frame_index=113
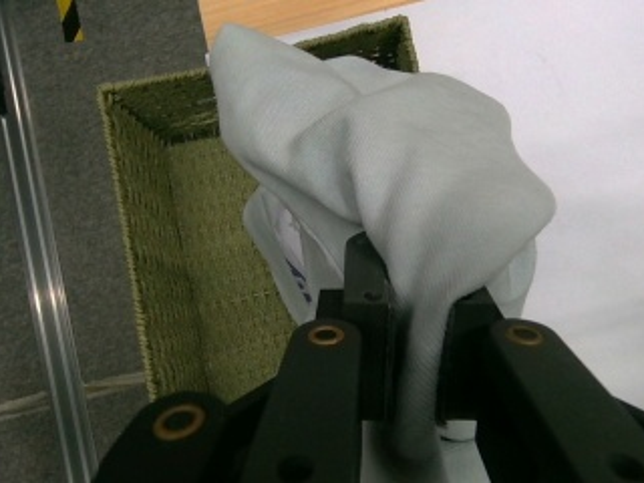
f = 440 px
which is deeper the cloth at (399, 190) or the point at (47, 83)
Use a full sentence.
Between the point at (47, 83) and the cloth at (399, 190), the one that lies farther from the camera is the point at (47, 83).
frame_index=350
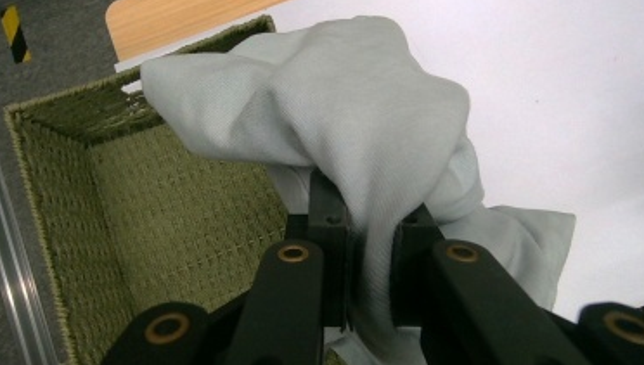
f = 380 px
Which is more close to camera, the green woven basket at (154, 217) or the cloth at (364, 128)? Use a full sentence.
Measured from the camera, the closer of the green woven basket at (154, 217) and the cloth at (364, 128) is the cloth.
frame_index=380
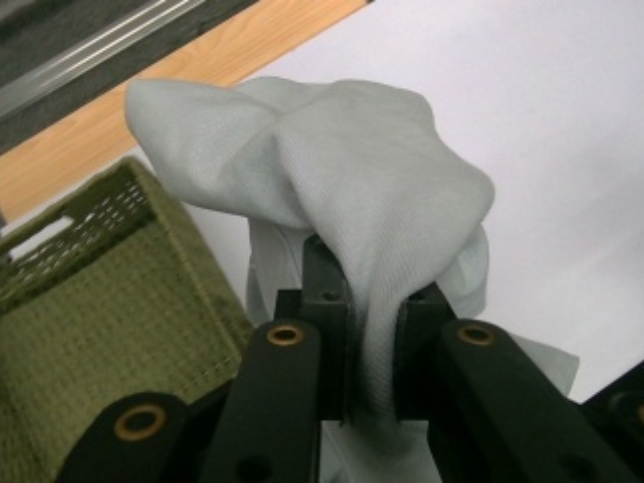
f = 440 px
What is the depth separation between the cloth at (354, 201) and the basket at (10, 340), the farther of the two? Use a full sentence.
Measured from the camera, the basket at (10, 340) sits behind the cloth at (354, 201) by 36.1 centimeters.
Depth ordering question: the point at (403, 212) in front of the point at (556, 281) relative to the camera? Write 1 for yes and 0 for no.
1
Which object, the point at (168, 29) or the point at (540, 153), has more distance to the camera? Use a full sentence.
Between the point at (540, 153) and the point at (168, 29), the one that lies farther from the camera is the point at (168, 29).
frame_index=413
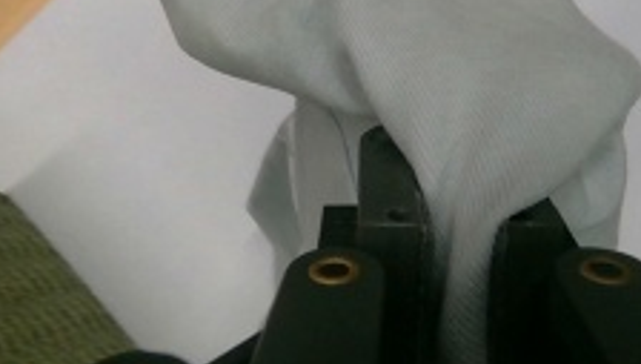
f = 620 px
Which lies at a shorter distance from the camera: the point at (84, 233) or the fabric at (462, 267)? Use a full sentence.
When the point at (84, 233) and the fabric at (462, 267) are compared by distance to the camera, the closer is the fabric at (462, 267).
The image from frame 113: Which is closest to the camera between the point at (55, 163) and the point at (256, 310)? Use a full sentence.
In the depth comparison of the point at (55, 163) and the point at (256, 310), the closer one is the point at (256, 310).
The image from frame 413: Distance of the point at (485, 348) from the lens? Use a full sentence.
Measured from the camera, the point at (485, 348) is 8.8 centimeters away.
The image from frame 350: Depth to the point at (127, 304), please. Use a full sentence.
Looking through the camera, the point at (127, 304) is about 40.9 centimeters away.
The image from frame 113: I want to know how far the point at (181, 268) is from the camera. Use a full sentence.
The distance between the lens and the point at (181, 268) is 44.2 centimeters.
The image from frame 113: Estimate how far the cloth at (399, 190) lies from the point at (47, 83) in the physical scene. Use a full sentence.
The direct distance between the point at (47, 83) and the cloth at (399, 190) works out to 141.9 centimeters.
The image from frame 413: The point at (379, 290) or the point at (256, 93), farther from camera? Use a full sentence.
Of the point at (379, 290) and the point at (256, 93), the one with the larger depth is the point at (256, 93).
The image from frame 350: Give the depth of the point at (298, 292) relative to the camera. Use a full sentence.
From where the picture was taken, the point at (298, 292) is about 6.2 centimeters away.
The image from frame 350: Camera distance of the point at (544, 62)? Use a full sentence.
The distance between the lens and the point at (544, 62) is 46.4 centimeters.
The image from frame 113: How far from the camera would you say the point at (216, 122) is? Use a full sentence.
The camera is separated from the point at (216, 122) by 44.7 centimeters.
